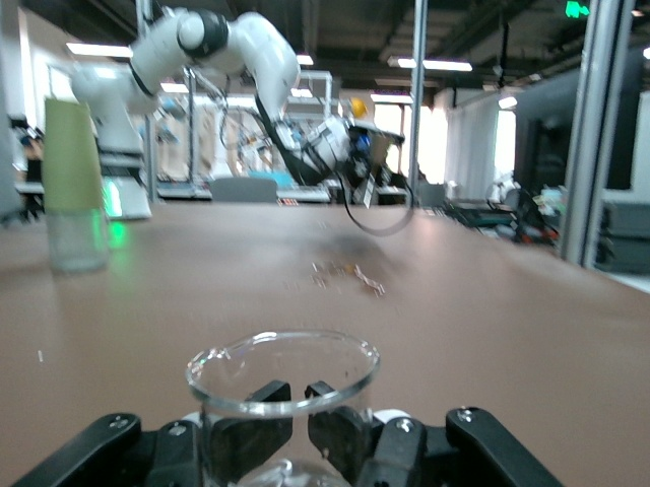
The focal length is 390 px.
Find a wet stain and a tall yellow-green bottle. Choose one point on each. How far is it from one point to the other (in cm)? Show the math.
Wet stain: at (350, 274), depth ≈ 59.1 cm
Tall yellow-green bottle: at (73, 188), depth ≈ 52.0 cm
Difference in the image plane ≈ 39.3 cm
Depth difference = 59.1 - 52.0 = 7.1 cm
Distance = √(difference in the image plane² + depth difference²) = √(39.3² + 7.1²) = 39.9 cm
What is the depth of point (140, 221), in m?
1.101
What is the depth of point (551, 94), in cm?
113.9
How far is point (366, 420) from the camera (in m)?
0.111
